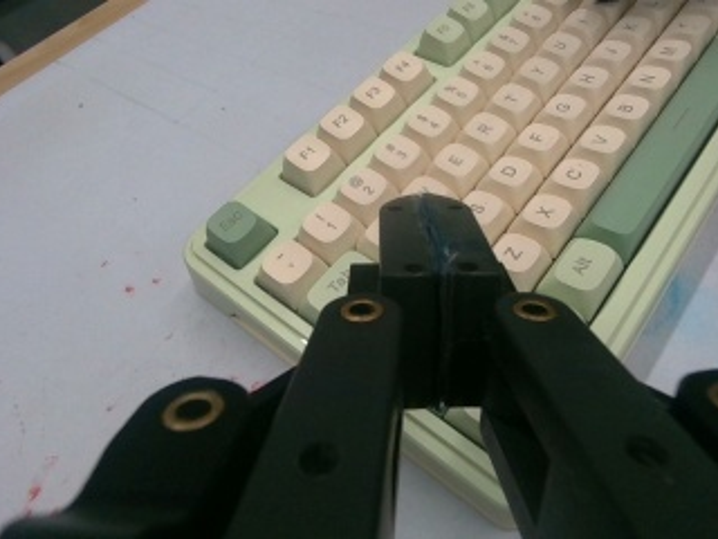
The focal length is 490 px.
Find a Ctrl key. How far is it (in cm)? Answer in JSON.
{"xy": [241, 232], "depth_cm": 16.2}
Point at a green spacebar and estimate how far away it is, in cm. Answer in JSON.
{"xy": [620, 218], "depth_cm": 15.0}
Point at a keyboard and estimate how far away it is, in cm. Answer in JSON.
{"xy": [564, 113], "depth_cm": 17.7}
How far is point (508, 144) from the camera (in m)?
0.179
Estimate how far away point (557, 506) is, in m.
0.059
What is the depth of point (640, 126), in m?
0.171
